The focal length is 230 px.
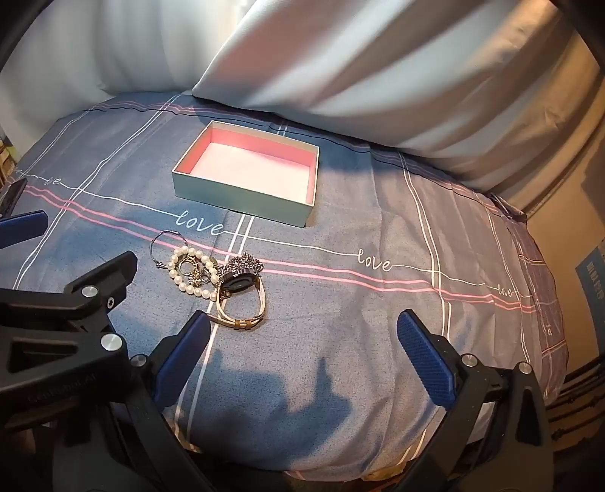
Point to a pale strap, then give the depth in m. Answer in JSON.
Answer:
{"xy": [262, 299], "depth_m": 0.244}

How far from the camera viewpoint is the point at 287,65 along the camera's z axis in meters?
0.301

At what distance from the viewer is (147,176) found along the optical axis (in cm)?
30.3

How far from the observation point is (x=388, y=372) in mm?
226

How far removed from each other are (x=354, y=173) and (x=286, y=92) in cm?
20.5

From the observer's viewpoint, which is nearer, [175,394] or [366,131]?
[175,394]

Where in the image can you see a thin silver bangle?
(159, 249)

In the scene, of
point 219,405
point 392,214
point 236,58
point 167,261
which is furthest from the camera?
point 392,214

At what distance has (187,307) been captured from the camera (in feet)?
0.725

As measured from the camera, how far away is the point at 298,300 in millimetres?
264

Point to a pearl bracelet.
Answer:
(188, 273)

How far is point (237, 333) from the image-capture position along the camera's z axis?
0.726 ft

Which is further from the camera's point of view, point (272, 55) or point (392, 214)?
point (392, 214)

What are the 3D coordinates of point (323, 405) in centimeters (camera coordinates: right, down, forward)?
(2.2, 16.1, 19.2)

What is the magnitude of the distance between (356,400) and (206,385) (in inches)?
6.00

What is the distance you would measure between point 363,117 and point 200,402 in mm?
503

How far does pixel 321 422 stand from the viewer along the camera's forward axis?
18.0 cm

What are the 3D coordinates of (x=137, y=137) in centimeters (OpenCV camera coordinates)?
(-34.0, -22.1, 35.3)

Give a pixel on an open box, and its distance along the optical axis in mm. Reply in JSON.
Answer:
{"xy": [242, 199], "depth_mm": 297}

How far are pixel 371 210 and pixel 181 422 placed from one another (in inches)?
15.38

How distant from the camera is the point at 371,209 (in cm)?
37.6
